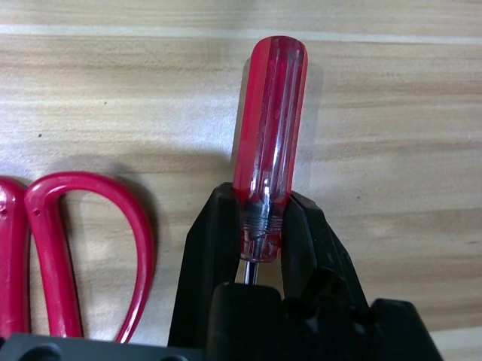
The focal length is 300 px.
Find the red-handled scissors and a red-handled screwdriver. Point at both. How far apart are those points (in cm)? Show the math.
Red-handled scissors: pixel (56, 259), depth ≈ 11.1 cm
Red-handled screwdriver: pixel (270, 135), depth ≈ 10.3 cm
Difference across the image ≈ 9.1 cm
Depth difference = 11.1 - 10.3 = 0.8 cm
Straight-line distance = √(difference across the image² + depth difference²) = √(9.1² + 0.8²) = 9.1 cm
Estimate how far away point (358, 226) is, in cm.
11.7
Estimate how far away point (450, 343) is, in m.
0.117
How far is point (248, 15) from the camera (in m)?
0.119
